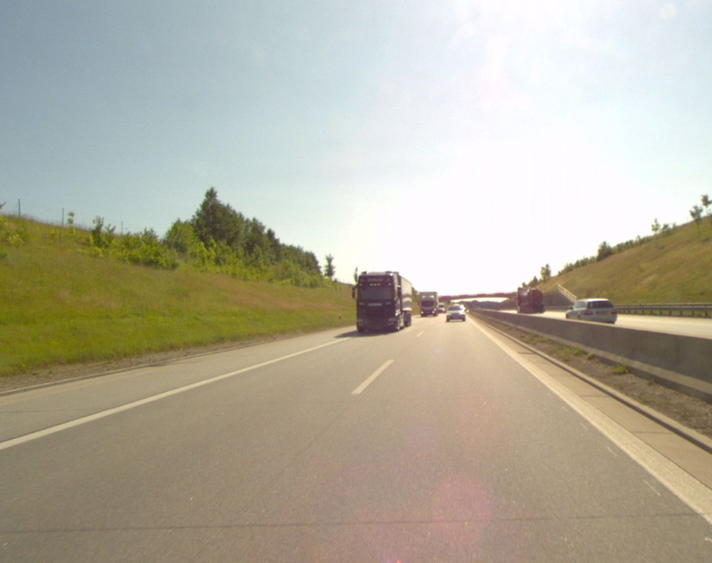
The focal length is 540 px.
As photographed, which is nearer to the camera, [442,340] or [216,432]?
[216,432]

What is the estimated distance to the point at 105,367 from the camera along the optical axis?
17.7 m

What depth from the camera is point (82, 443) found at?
771cm

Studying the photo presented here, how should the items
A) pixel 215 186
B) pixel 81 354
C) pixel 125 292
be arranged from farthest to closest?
pixel 215 186 → pixel 125 292 → pixel 81 354

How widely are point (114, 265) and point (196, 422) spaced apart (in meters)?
27.2

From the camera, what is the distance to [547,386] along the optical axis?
988 centimetres

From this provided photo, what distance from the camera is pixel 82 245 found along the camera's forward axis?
3812 centimetres

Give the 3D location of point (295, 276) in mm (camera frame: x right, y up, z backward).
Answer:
(-7066, 428, -74742)

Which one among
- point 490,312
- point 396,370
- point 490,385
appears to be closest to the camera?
point 490,385

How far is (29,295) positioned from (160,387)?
36.7 ft

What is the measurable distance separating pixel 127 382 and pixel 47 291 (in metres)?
11.5

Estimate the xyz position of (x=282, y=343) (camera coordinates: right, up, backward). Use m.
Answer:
(-3.33, -3.18, -28.05)

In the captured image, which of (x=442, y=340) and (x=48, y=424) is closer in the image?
(x=48, y=424)

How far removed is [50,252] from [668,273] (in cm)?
5677

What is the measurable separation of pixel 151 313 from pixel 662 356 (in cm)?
2338

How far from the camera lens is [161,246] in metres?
45.1

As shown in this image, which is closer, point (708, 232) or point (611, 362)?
point (611, 362)

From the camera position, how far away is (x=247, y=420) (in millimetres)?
8514

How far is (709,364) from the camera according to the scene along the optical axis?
6763 millimetres

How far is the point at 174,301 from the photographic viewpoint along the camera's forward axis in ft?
99.7

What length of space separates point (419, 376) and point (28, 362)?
35.2 ft

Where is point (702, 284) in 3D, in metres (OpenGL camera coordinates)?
(30.15, -0.25, -41.98)

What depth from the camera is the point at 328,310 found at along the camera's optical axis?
193 ft
